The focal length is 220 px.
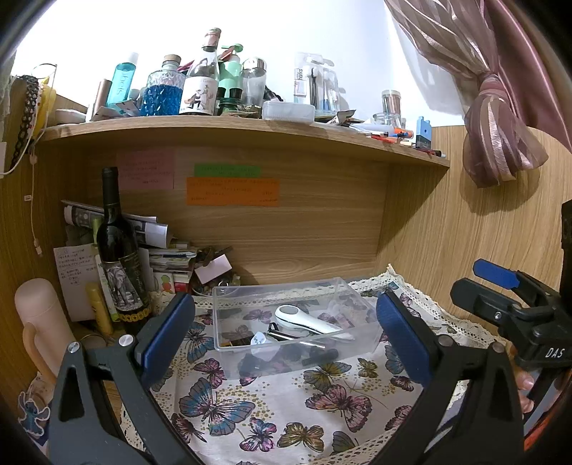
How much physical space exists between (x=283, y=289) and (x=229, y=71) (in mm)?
431

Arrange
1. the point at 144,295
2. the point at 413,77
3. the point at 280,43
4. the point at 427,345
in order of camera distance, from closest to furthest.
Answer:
the point at 427,345 → the point at 144,295 → the point at 280,43 → the point at 413,77

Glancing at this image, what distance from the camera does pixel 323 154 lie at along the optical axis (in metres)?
0.491

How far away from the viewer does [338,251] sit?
578 mm

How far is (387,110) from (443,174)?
21.7cm

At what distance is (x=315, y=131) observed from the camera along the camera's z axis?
262 millimetres

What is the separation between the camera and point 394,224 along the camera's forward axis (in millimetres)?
547

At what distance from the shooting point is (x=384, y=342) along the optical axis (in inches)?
13.15

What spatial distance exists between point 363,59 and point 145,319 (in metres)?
0.811

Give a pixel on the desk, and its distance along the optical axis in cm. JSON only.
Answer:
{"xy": [286, 408], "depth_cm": 21.1}

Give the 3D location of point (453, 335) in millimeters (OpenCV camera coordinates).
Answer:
(339, 210, 310)

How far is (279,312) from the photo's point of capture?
14.72 inches

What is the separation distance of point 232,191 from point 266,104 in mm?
259

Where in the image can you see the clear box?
(293, 322)

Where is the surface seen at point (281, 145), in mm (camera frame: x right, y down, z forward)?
(-8, -157, 384)

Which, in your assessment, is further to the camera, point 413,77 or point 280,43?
point 413,77

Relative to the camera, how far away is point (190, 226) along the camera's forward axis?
0.447 m

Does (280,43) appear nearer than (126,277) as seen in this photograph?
No

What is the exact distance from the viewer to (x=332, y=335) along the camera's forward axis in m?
0.270
